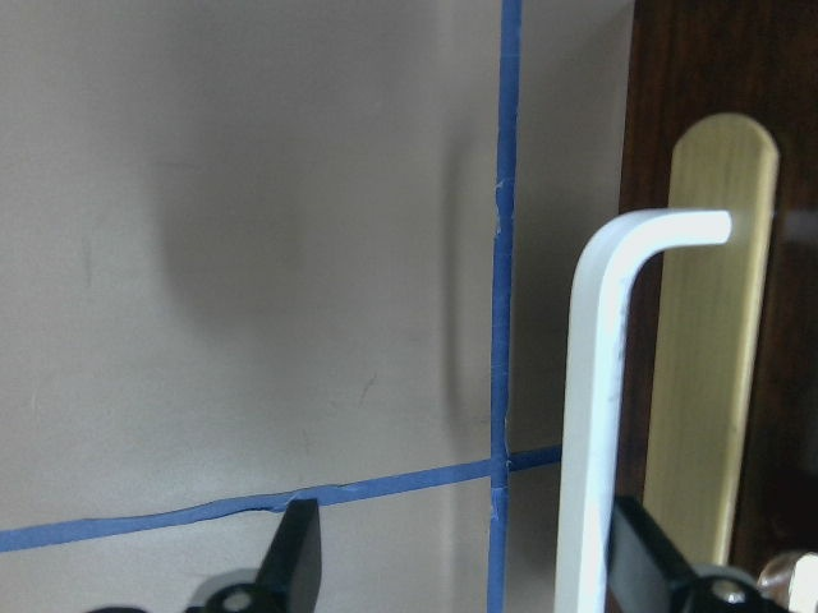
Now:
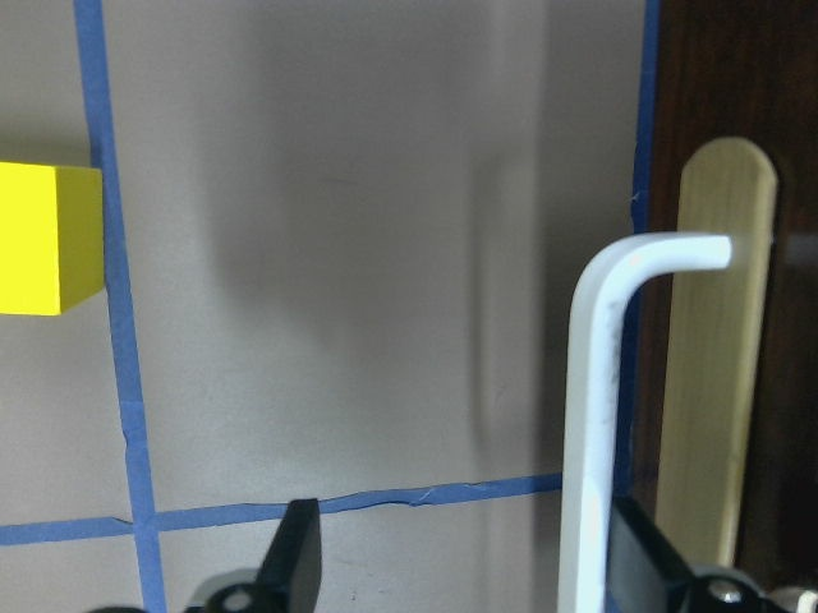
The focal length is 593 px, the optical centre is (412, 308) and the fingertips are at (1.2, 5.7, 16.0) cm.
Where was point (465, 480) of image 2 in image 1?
[333, 482]
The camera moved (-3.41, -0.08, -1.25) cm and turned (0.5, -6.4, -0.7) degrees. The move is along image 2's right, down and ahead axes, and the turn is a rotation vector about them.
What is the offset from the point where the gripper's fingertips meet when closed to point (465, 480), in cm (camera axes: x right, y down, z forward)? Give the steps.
Same point in image 1: (333, 482)
Lens distortion: small
Without the rotation = (333, 482) rotated by (-0.5, 6.4, 0.7) degrees = (397, 486)
Shift in x = 397 - 465 = -68 px
Pixels from centre = 397 - 412 = -15 px
Depth = (focal length · move right - pixels from centre · move ahead) / shift = (593 · (-3.41) - (-15) · (-1.25)) / (-68) = (-2022.13 - 18.75) / (-68) = -2040.88 / (-68) = 30.0 cm
Right of the camera = (x - centre x) · depth / focal length = (465 - 412) · 30.0 / 593 = 2.7 cm
Down from the camera = (y - centre y) · depth / focal length = (480 - 308) · 30.0 / 593 = 8.7 cm
From the fingertips = (right, down, depth) - fingertips = (2.7, 8.7, 30.0) - (1.2, 5.7, 16.0) = (1.5, 3.0, 14.0) cm
Between the fingers? no
